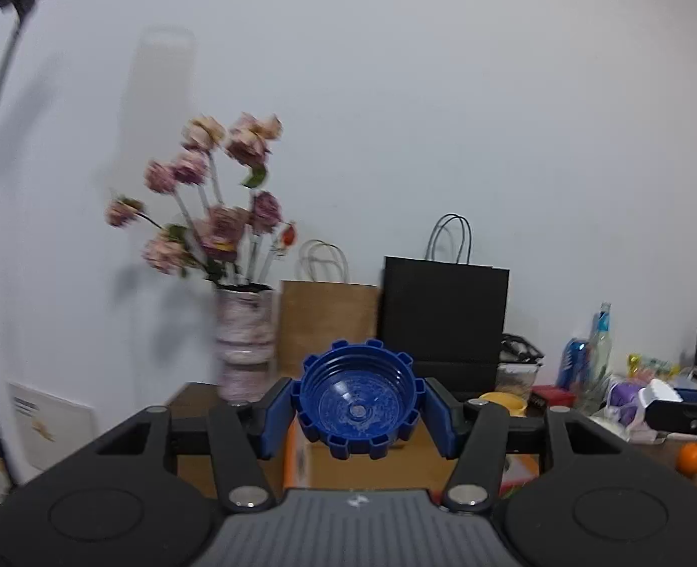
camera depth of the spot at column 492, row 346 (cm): 72.7
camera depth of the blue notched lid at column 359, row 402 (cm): 14.6
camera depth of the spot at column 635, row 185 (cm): 80.6
